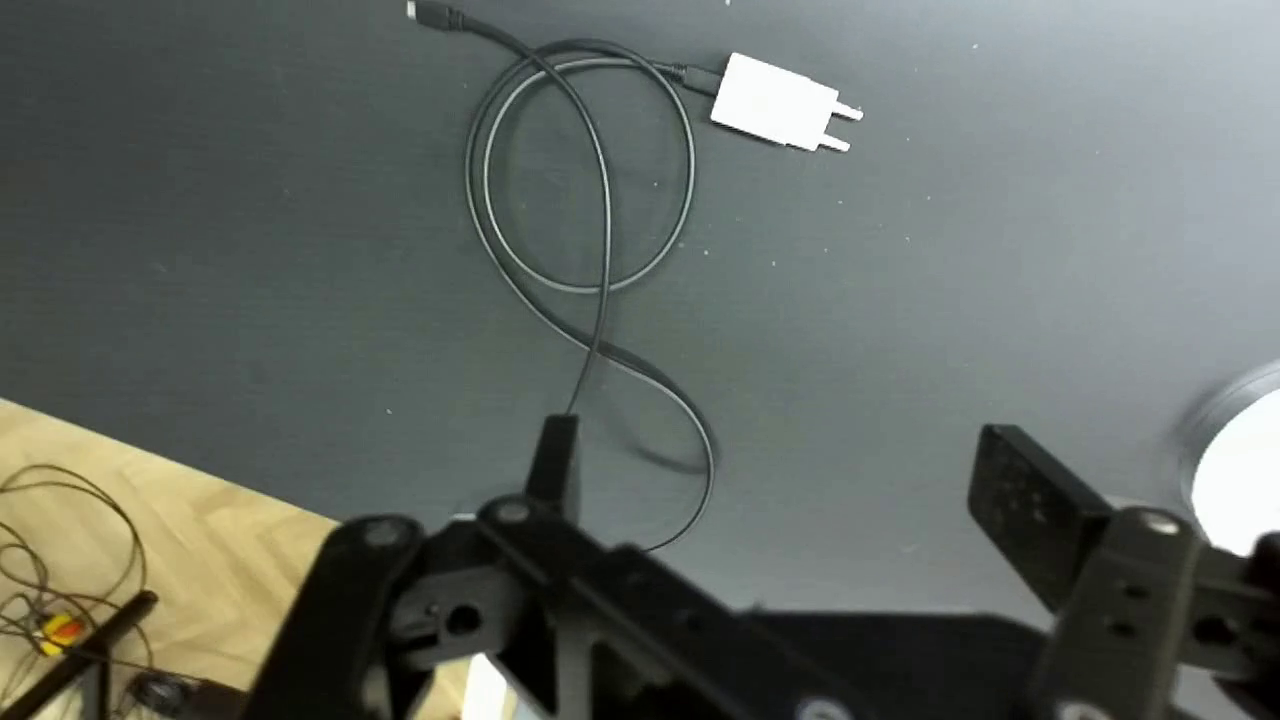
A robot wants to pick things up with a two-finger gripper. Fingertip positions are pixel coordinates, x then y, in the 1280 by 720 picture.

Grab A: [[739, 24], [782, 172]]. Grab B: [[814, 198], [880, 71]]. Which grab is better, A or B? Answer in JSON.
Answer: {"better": "A", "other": "slips"}

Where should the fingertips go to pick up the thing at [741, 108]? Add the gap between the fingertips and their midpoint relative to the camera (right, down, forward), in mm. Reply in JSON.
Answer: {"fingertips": [[771, 155], [807, 56]], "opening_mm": 59, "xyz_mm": [87, -155, 444]}

